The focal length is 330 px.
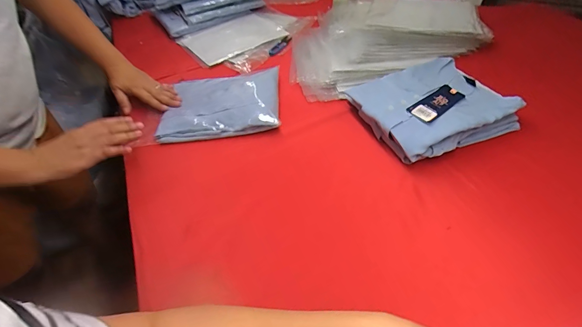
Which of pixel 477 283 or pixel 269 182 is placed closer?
pixel 477 283

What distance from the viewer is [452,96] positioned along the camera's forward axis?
0.625 metres

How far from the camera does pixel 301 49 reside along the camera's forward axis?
0.853 meters

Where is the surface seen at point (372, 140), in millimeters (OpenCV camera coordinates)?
(155, -44, 635)

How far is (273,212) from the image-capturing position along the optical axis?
0.559 metres

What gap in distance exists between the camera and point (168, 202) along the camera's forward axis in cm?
56.2

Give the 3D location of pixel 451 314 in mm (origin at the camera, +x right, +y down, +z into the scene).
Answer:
(210, 197, 435)

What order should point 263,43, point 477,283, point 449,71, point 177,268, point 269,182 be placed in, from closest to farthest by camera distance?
point 477,283 → point 177,268 → point 269,182 → point 449,71 → point 263,43

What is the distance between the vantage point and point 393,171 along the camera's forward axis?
576 mm

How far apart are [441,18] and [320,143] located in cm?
66.1

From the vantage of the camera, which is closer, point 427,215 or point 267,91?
point 427,215

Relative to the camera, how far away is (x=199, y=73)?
2.891ft

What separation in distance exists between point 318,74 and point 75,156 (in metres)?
0.510

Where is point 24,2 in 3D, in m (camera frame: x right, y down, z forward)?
(-0.586, -0.354, 0.731)

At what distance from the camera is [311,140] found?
64.1cm

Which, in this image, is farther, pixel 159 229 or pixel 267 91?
pixel 267 91

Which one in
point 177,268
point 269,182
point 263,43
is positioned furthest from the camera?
point 263,43

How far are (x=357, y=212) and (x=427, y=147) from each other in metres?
0.165

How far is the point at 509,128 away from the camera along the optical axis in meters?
0.629

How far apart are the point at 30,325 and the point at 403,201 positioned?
0.474 meters

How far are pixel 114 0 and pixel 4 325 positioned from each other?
1127mm

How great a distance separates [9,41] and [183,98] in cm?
32.5

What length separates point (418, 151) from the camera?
557 millimetres
